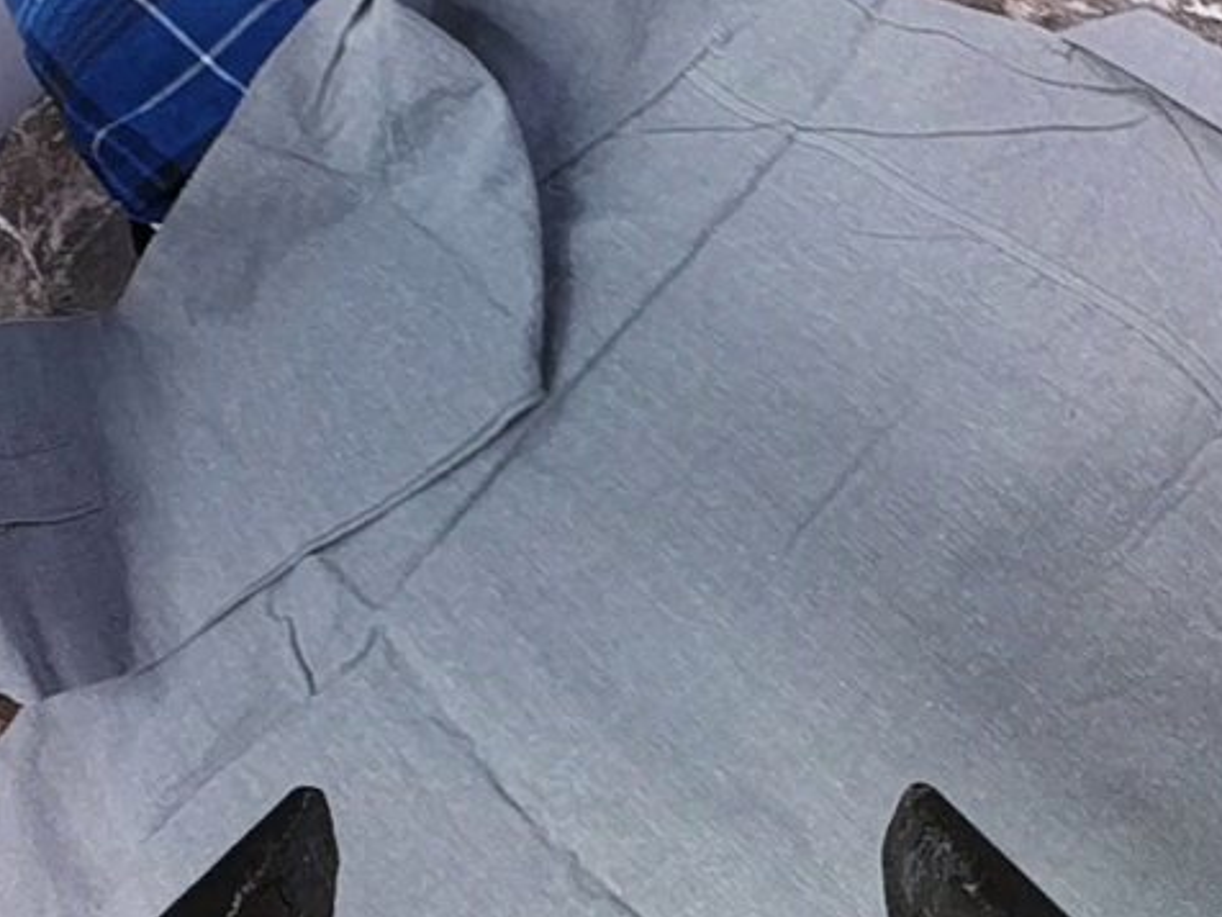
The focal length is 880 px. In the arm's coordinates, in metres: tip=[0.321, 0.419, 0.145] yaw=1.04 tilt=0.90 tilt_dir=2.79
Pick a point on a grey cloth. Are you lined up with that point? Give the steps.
Grey cloth: at (697, 389)
Spot straight below the gripper: (729, 798)
Gap right in the picture: about -0.004 m
Gap up in the picture: about 0.116 m
Picture right, in the arm's axes = (cos(yaw), sin(yaw)) = (cos(1.04), sin(1.04)) = (0.506, 0.862)
Picture up, in the arm's axes = (-sin(yaw), cos(yaw)) = (-0.862, 0.506)
Move = gap right * picture right + gap up * picture up = -0.004 * (0.506, 0.862) + 0.116 * (-0.862, 0.506) = (-0.102, 0.055) m
Goal = tip + move = (0.321, 0.419) + (-0.102, 0.055) = (0.219, 0.474) m
Length of the move = sqrt((-0.102)^2 + 0.055^2) = 0.116 m
Lined up (within 0.02 m)? 0.116 >= 0.02, so no
